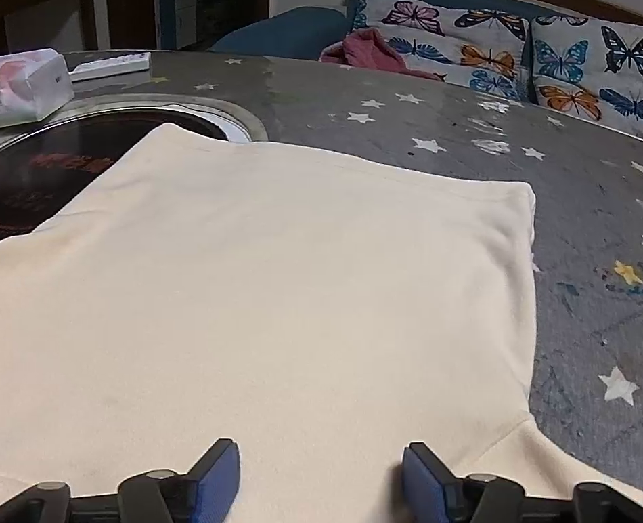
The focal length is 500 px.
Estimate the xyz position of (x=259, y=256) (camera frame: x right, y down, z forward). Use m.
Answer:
(-0.031, -0.003, 0.250)

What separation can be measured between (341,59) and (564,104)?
2.575 feet

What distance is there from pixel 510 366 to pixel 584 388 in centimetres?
4.2

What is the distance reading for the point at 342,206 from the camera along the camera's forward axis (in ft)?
0.957

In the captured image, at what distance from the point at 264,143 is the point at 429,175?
0.123m

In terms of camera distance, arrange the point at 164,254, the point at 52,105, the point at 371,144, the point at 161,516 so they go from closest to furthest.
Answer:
the point at 161,516, the point at 164,254, the point at 371,144, the point at 52,105

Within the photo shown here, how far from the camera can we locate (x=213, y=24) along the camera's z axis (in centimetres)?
351.1

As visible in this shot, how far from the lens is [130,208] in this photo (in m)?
0.292

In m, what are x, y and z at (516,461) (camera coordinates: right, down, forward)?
(0.067, 0.066, 0.150)

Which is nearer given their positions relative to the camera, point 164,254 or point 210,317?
point 210,317

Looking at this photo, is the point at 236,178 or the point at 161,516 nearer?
the point at 161,516

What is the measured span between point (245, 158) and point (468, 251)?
0.170 meters

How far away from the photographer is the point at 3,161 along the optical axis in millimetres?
371

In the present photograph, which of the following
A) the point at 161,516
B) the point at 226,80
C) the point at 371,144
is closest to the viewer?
the point at 161,516

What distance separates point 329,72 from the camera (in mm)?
555

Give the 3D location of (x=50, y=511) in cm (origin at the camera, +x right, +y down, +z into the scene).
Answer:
(-4.7, 4.1, 6.7)

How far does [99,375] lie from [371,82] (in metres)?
0.451

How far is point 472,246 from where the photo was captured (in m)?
0.263

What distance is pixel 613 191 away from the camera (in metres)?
0.369

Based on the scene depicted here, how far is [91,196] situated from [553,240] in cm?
29.6

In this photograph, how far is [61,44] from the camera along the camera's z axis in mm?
2230

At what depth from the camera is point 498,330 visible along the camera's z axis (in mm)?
209

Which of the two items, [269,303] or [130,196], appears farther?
[130,196]
